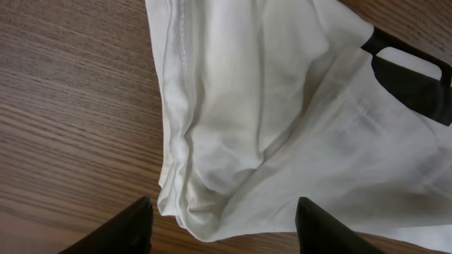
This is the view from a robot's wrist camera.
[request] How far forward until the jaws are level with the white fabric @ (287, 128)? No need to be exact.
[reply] around 0.07 m
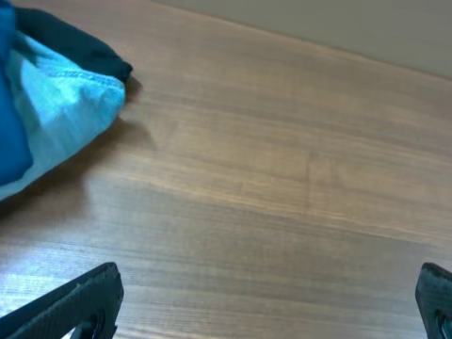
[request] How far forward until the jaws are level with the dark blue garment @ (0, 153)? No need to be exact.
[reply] around 0.12 m
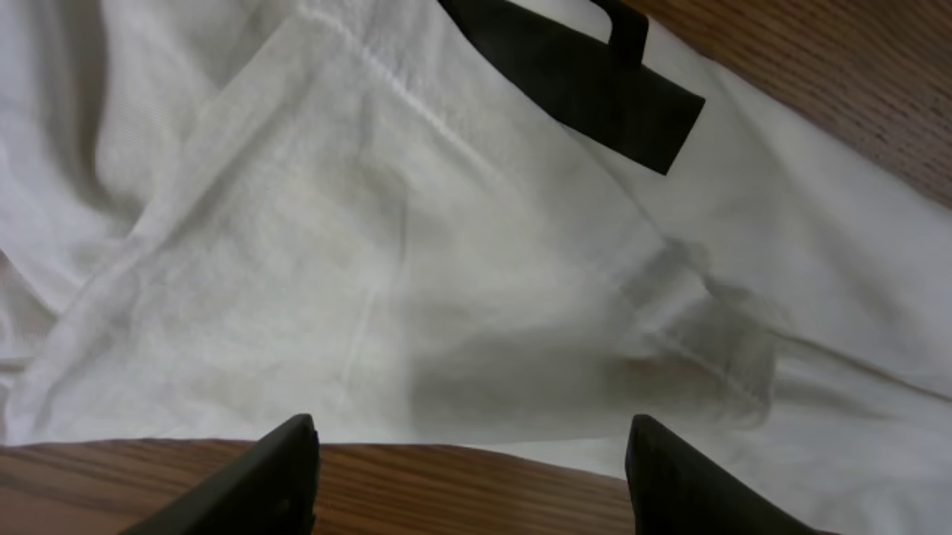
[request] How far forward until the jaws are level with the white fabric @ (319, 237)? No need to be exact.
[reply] around 0.08 m
